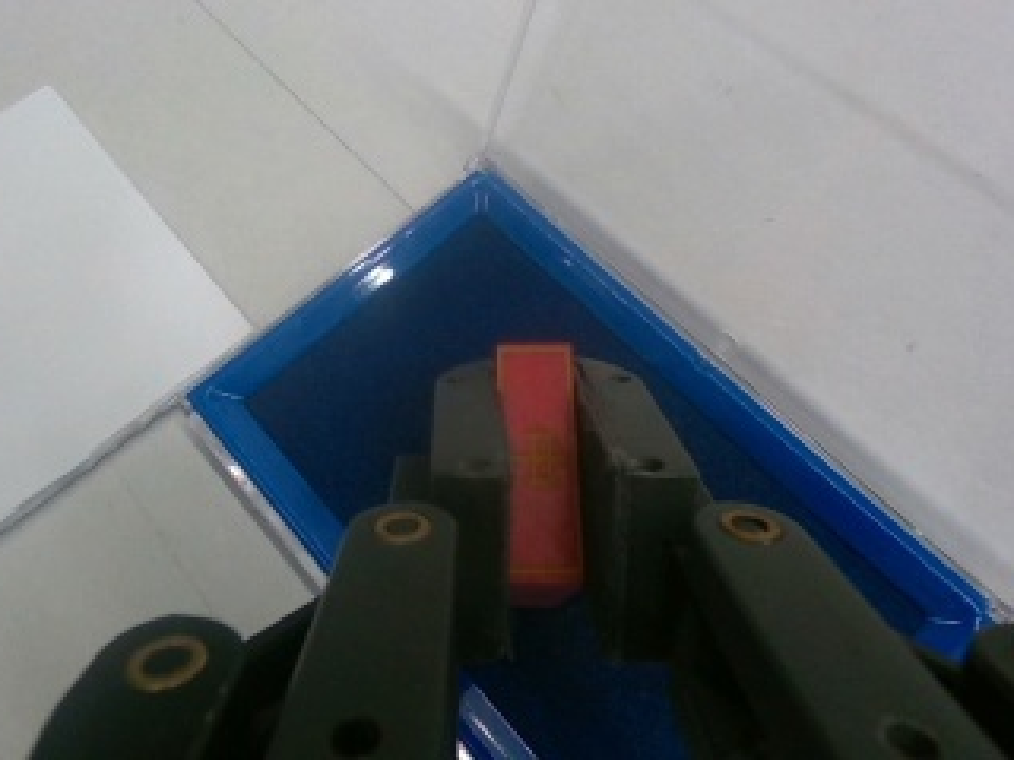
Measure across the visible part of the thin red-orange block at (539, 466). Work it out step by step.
Real size ~ 3.7 cm
Edge pixels: (534, 345), (546, 607)
Size in pixels = sqrt((546 - 534)**2 + (607 - 345)**2) = 262 px
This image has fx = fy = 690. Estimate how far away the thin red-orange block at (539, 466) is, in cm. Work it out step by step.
Depth = focal length * real size / size in pixels = 690 * 3.7 / 262 = 9.7 cm
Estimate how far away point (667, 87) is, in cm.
18.4
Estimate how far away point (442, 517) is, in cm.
7.2
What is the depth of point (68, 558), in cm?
14.2
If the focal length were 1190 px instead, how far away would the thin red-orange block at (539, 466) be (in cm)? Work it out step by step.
Depth = focal length * real size / size in pixels = 1190 * 3.7 / 262 = 16.8 cm
